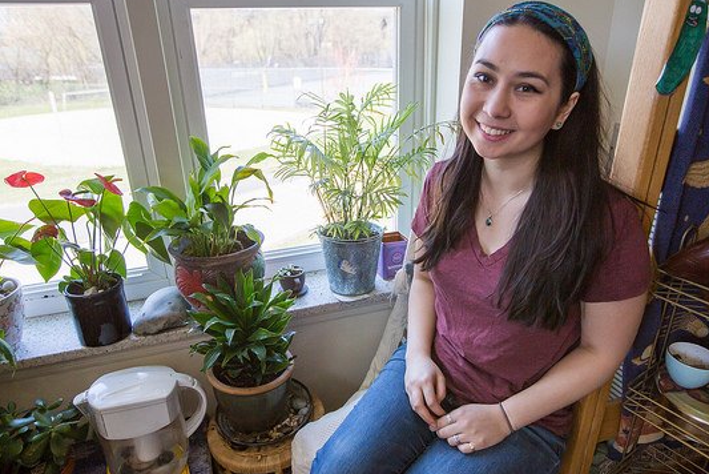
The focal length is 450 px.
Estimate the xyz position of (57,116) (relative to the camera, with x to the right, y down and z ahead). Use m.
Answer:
(-0.81, -0.33, 1.26)

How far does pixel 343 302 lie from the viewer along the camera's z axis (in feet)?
4.52

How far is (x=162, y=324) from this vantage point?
126cm

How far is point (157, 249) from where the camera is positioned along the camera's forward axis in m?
1.19

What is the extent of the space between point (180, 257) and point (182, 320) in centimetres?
22

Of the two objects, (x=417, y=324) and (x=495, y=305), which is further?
(x=417, y=324)

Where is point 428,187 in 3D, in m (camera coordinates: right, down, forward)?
(0.19, -0.13, 1.16)

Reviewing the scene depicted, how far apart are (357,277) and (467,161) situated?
0.49 m

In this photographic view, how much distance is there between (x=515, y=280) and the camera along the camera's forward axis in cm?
90

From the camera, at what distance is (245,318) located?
111 cm

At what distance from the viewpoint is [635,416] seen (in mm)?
987

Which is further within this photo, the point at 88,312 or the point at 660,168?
the point at 88,312

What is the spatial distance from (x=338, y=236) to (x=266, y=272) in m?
0.35

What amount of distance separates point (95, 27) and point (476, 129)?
1017 millimetres

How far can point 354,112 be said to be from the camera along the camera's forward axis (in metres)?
1.31

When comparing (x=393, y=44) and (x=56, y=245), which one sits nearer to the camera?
(x=56, y=245)

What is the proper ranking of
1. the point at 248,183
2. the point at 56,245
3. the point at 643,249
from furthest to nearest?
1. the point at 248,183
2. the point at 56,245
3. the point at 643,249

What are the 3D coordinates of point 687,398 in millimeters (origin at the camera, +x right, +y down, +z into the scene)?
(651, 316, 874)

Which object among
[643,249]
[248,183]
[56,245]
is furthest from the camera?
[248,183]

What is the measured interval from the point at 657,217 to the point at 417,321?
58 centimetres

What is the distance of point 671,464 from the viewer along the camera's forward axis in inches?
48.6

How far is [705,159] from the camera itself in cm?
83

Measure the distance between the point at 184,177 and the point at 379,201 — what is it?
576 mm
